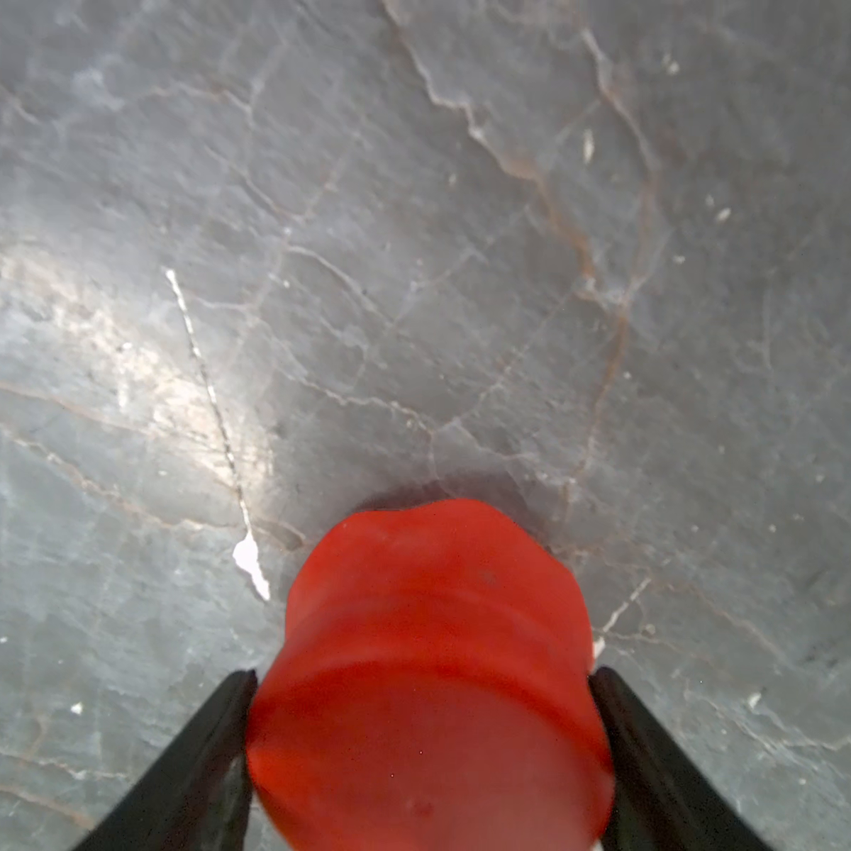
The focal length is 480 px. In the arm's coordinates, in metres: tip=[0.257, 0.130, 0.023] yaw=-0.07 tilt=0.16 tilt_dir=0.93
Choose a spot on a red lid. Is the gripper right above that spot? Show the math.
Red lid: at (426, 728)
Going straight down, the gripper lands at: (416, 626)
Error right in the image ≈ -0.001 m
Error up in the image ≈ 0.020 m (measured in the arm's xy plane; from this camera angle, the point appears below the landing spot)
Image right, in the arm's axes = (cos(yaw), sin(yaw)) = (cos(-0.07), sin(-0.07)) = (0.998, -0.070)
Image up, in the arm's axes = (-sin(yaw), cos(yaw)) = (0.070, 0.998)
Move = error right × image right + error up × image up = -0.001 × (0.998, -0.070) + 0.020 × (0.070, 0.998) = (0.000, 0.020) m
Target = tip + move = (0.257, 0.130) + (0.000, 0.020) = (0.257, 0.150) m
Length of the move = √(0.000² + 0.020²) = 0.02000 m
Lined up (within 0.02 m)? 0.02000 ≥ 0.02, so no
